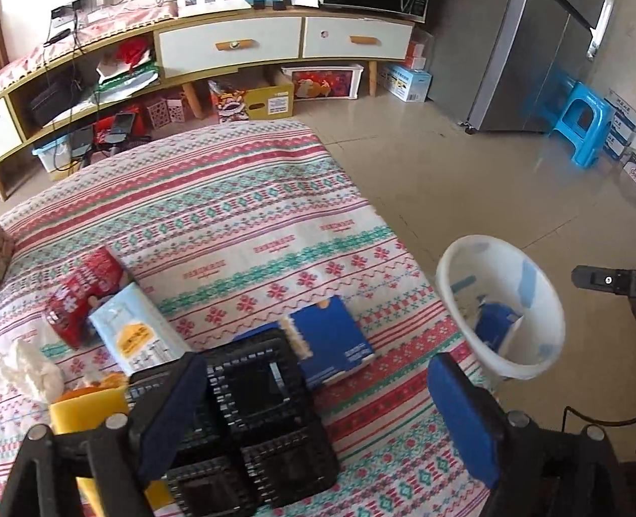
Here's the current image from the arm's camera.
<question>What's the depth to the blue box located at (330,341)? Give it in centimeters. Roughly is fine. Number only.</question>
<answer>22</answer>
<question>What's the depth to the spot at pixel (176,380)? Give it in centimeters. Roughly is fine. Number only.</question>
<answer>9</answer>
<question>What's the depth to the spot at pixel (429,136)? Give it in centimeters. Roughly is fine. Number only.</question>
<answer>110</answer>
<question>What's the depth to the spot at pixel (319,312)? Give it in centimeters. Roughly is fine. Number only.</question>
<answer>23</answer>
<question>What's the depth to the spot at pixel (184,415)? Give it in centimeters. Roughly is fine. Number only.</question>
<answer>8</answer>
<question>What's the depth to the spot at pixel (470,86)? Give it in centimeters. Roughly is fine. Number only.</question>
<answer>105</answer>
